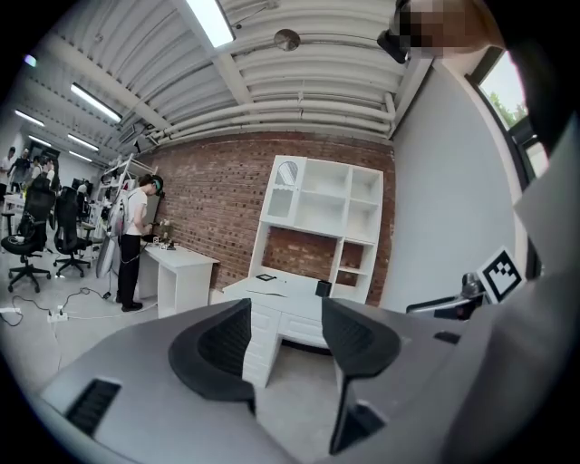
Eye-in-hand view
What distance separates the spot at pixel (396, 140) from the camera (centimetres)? 129 centimetres, roughly.
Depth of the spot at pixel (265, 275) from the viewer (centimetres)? About 133 centimetres.
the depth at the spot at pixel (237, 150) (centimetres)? About 170 centimetres from the camera.
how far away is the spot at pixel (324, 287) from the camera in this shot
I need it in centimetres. About 103 centimetres.
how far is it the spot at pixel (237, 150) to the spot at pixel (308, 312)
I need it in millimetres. Estimated: 2073 millimetres.
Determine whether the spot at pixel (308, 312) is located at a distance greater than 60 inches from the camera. No
